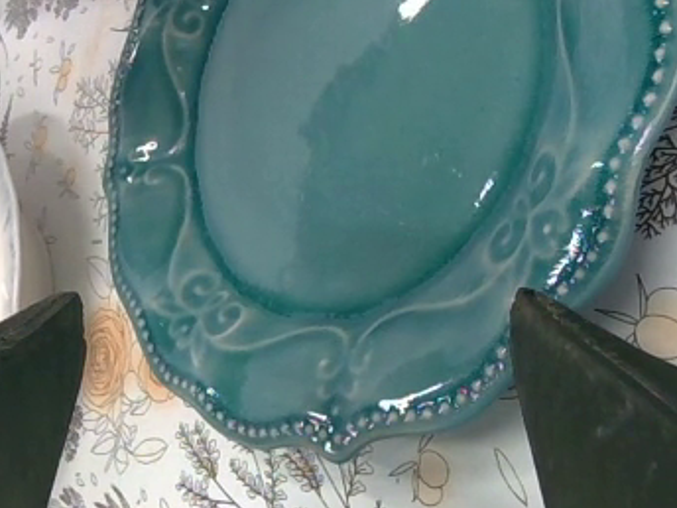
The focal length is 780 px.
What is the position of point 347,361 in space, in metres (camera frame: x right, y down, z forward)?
(0.002, 0.026, 0.193)

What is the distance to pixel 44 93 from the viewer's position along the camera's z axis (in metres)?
0.375

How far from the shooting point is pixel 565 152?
15.9 cm

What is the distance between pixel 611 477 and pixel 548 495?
0.029 meters

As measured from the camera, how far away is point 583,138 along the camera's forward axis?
155mm

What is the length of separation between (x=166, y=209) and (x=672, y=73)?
16.7 cm

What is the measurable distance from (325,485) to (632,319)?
0.099 meters

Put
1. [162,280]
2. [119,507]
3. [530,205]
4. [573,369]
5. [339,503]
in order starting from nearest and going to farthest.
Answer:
[573,369] → [530,205] → [339,503] → [162,280] → [119,507]

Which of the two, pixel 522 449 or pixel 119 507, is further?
pixel 119 507

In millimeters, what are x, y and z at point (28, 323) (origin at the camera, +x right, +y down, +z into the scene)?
(-49, 11, 120)

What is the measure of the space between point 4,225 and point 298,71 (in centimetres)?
14.8

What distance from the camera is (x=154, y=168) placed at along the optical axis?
265 mm

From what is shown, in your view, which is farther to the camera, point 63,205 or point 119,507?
point 63,205

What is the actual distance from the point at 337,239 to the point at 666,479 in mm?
136

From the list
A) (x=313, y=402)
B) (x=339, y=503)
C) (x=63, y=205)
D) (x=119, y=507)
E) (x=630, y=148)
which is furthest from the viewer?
(x=63, y=205)

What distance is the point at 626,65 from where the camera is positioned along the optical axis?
149mm

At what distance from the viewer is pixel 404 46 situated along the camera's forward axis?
0.207 meters

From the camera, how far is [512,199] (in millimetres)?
174

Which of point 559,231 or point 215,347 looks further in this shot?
point 215,347

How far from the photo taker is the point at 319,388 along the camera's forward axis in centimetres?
19.4

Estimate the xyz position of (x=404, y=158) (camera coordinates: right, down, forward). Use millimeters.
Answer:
(17, -25, 203)

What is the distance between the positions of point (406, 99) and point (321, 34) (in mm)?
42

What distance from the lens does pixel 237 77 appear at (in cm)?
25.4
